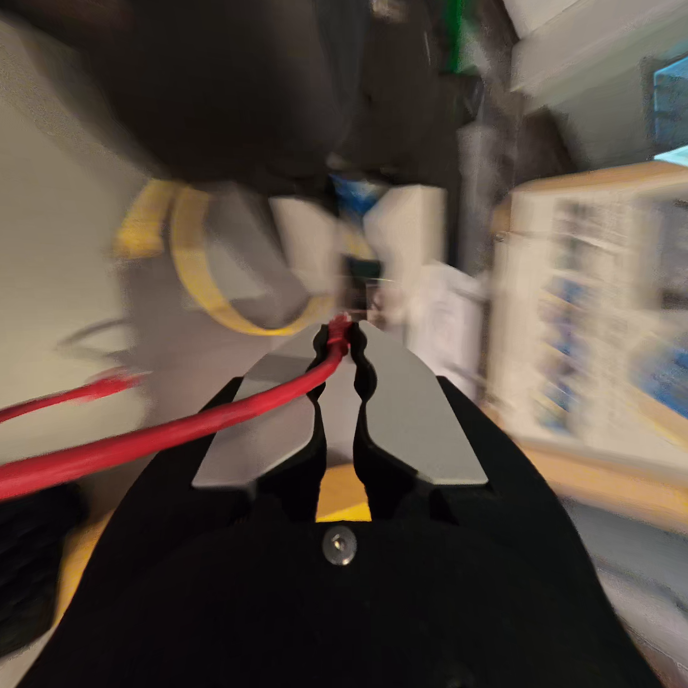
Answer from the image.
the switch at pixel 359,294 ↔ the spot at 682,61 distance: 434.3cm
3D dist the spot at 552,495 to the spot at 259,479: 6.4cm
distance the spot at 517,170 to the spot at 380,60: 329.1cm
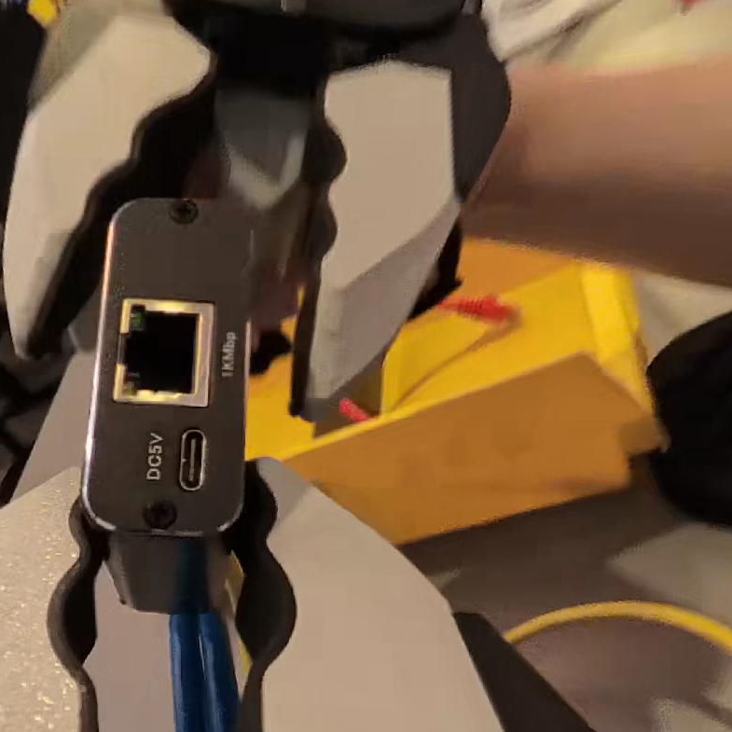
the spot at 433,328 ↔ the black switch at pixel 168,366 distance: 46.6cm
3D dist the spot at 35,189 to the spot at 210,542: 8.0cm
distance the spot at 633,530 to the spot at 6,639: 35.1cm
